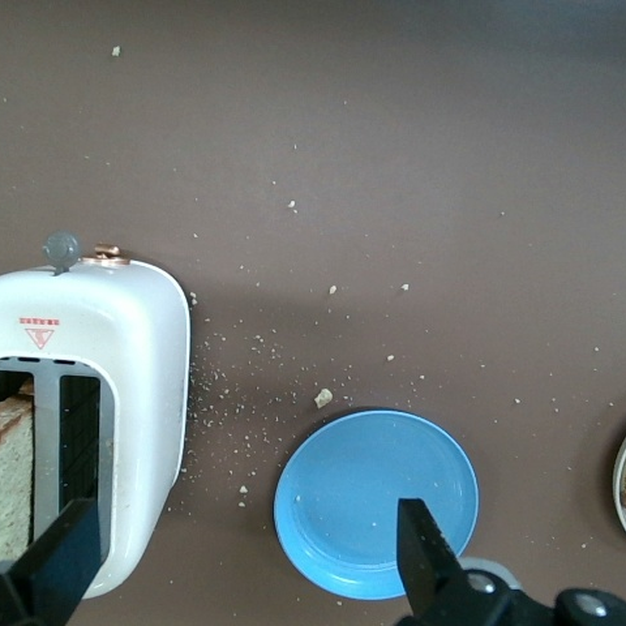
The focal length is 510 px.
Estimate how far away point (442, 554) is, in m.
0.116
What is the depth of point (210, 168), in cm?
45.2
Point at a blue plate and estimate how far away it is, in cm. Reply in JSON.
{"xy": [343, 483], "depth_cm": 50.0}
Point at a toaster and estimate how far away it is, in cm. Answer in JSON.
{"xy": [93, 326], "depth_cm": 30.9}
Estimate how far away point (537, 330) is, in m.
0.487
